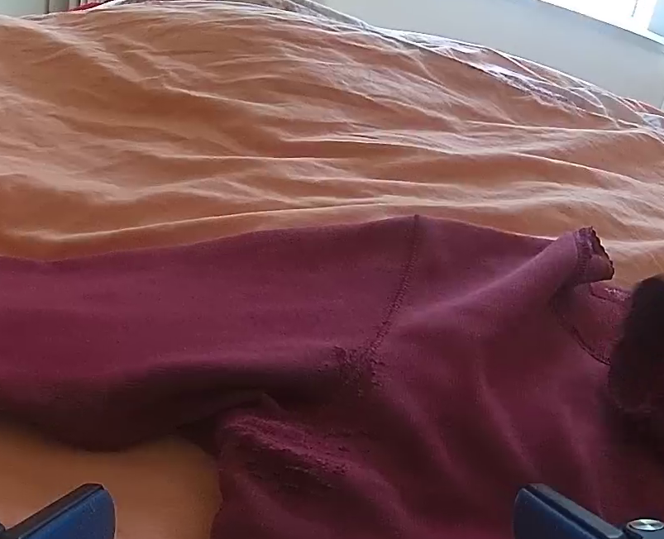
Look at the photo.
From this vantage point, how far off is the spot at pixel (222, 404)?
Approximately 20.8 centimeters.
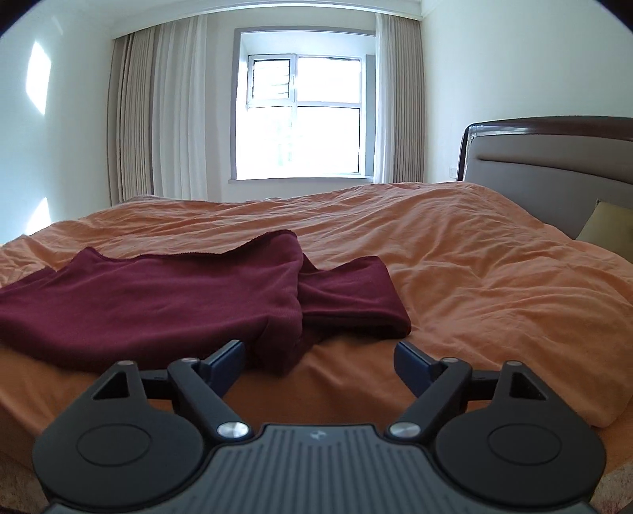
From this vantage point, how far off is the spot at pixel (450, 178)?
Approximately 212.5 centimeters.
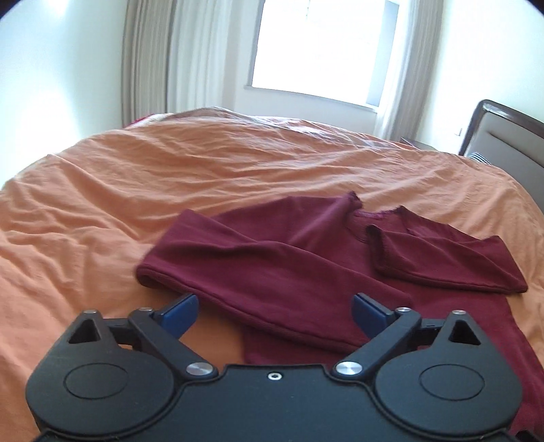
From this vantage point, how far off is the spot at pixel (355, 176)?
Approximately 52.0 centimeters.
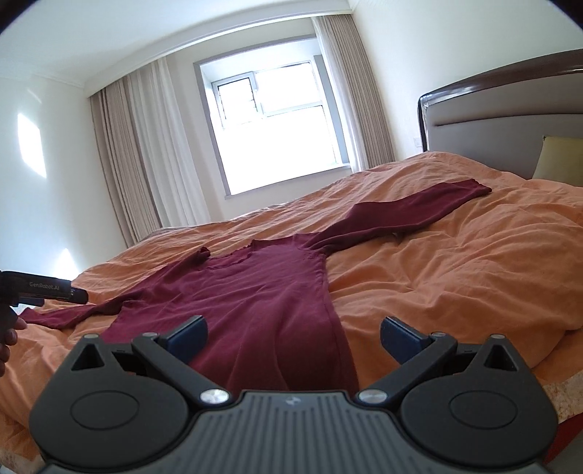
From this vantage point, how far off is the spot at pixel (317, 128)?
Approximately 336.3 centimeters.
